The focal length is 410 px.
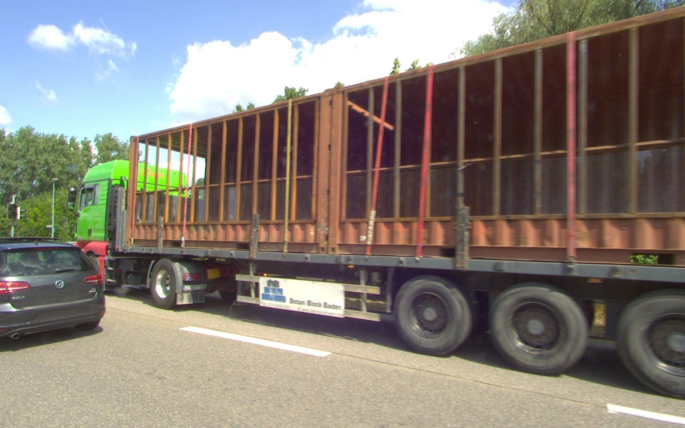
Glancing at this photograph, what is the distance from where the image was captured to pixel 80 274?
19.0ft

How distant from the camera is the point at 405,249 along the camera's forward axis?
5.80 metres

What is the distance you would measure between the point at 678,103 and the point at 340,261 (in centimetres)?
543

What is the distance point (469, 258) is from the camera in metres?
5.22

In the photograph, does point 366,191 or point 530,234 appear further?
point 366,191

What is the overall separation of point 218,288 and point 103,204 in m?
4.42

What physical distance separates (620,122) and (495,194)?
2.09 m

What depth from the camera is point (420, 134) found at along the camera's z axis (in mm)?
8444

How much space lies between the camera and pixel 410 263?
18.6 feet

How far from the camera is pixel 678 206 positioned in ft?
20.0

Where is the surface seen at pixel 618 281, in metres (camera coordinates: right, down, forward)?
(2.94, 0.70, 4.48)

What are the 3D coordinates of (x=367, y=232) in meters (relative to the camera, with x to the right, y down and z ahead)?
(0.37, 0.26, 6.17)

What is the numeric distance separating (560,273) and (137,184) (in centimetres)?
898

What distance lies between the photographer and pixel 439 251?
5.54 meters

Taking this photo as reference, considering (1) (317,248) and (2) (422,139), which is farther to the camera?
(2) (422,139)

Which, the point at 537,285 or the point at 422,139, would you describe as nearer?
the point at 537,285

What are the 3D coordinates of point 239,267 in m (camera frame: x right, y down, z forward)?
(-2.34, 1.17, 9.25)

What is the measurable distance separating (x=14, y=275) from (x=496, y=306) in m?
6.90

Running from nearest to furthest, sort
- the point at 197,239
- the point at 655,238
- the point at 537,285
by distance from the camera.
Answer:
the point at 655,238, the point at 537,285, the point at 197,239

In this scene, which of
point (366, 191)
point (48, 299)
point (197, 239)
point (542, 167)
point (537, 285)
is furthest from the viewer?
point (366, 191)

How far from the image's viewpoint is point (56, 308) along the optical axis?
547 cm

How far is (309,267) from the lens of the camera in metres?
7.33

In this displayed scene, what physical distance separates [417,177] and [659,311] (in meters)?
4.69
